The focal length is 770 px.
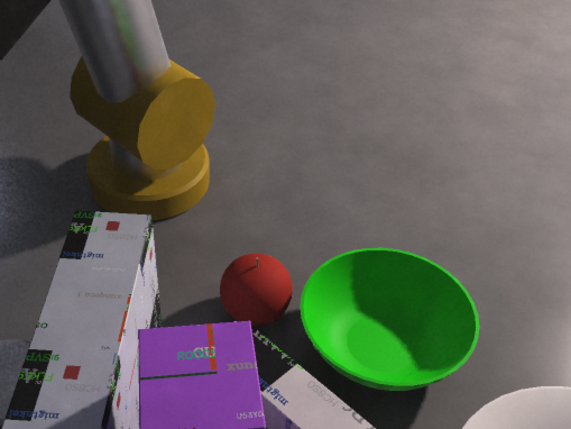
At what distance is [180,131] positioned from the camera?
0.760m

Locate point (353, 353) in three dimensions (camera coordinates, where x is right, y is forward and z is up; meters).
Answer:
(0.061, 0.689, -0.123)

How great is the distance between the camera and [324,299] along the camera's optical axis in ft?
2.322

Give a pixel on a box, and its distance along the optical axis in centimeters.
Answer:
(83, 368), 47.7 centimeters

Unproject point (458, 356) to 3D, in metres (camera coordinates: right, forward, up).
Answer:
(0.146, 0.658, -0.120)

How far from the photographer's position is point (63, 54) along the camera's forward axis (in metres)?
1.032

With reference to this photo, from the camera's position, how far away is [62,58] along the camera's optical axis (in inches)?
40.32

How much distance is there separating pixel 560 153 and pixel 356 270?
1.146 ft

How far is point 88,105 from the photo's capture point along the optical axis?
75.8cm

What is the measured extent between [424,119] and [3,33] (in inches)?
21.35

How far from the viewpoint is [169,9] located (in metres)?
1.135

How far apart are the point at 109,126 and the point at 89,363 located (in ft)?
1.056

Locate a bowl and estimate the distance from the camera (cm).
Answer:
(389, 318), 72.1 cm

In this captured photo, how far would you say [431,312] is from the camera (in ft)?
2.342

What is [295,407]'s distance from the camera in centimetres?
60.4

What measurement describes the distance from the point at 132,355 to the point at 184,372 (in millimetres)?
124
